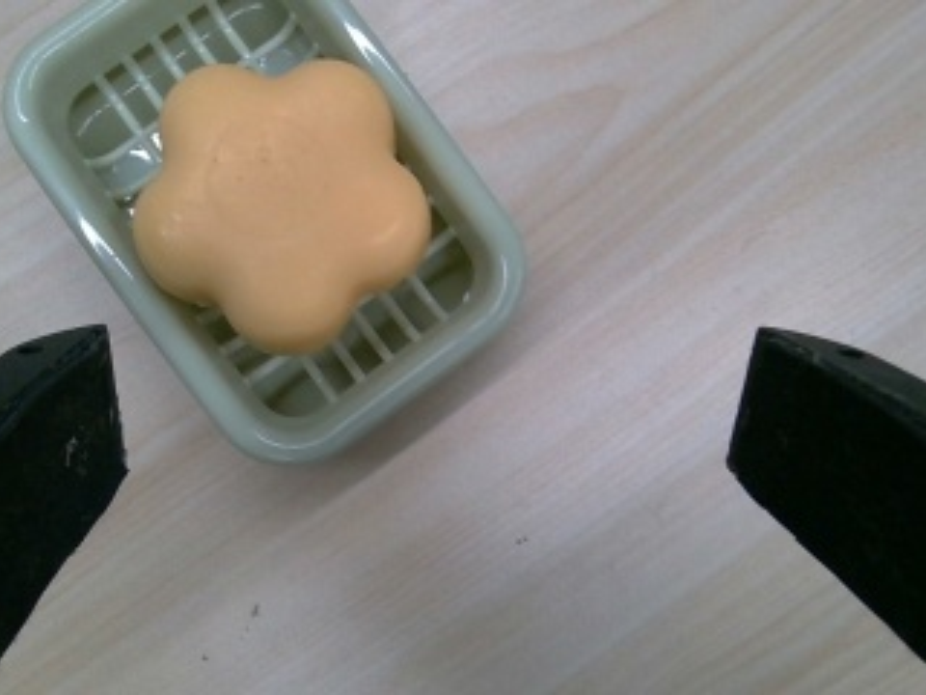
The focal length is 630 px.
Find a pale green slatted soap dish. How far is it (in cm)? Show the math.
Position in the image: (484, 247)
Endpoints: (121, 294), (410, 81)
Size in pixels = √((410 − 121)² + (294 − 81)²) = 359 px
Physical size ≈ 8.6 cm
Depth = focal length × physical size ÷ size in pixels = 630 × 8.6 ÷ 359 = 15.1 cm
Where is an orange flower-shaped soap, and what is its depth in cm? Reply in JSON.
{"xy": [285, 204], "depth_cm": 13.3}
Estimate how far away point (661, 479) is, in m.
0.182
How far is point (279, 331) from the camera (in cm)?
13.4
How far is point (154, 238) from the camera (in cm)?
13.5
